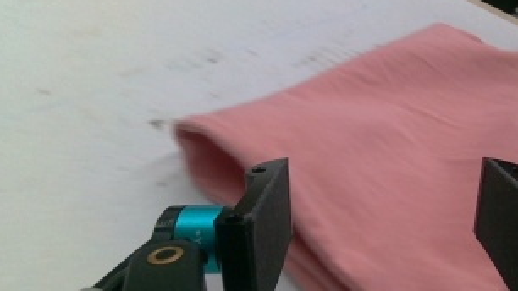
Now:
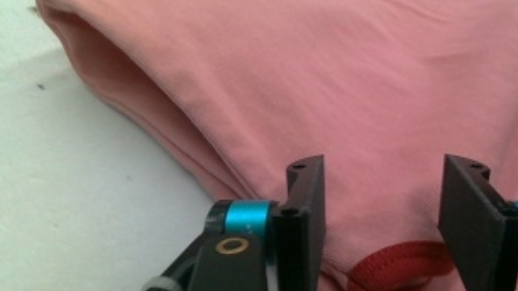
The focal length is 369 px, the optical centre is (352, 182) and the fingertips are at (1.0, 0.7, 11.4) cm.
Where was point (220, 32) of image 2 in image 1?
[298, 146]
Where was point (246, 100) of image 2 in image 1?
[318, 196]
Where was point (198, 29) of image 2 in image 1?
[284, 143]
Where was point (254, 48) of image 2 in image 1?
[321, 157]
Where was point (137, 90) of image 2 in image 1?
[235, 189]
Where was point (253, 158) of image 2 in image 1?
[328, 236]
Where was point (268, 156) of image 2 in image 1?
[337, 236]
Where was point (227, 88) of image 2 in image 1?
[306, 186]
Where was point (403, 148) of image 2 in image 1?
[434, 235]
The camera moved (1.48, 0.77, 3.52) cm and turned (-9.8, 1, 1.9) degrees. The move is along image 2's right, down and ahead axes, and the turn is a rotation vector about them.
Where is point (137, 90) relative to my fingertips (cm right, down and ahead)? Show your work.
Same point in image 1: (235, 189)
Lens distortion: small
With the camera's turn undone = (235, 189) rotated by (9.8, -1, -1.9) degrees = (226, 129)
Disparity in x = 226 - 137 = 89 px
Pixels from centre = 226 - 352 = -126 px
Depth = (focal length * move right - pixels from centre * move ahead) / disparity = (369 * 1.48 - (-126) * 3.52) / 89 = (546.12 - (-443.52)) / 89 = 989.64 / 89 = 11.1 cm
Right of the camera = (x - centre x) * depth / focal length = (137 - 352) * 11.1 / 369 = -6.5 cm
Down from the camera = (y - centre y) * depth / focal length = (90 - 182) * 11.1 / 369 = -2.8 cm
Offset = (right, down, depth) - fingertips = (-6.5, -2.8, 11.1) - (1.0, 0.7, 11.4) = (-7.5, -3.5, -0.3) cm
Would closing now pinch that exact spot? no
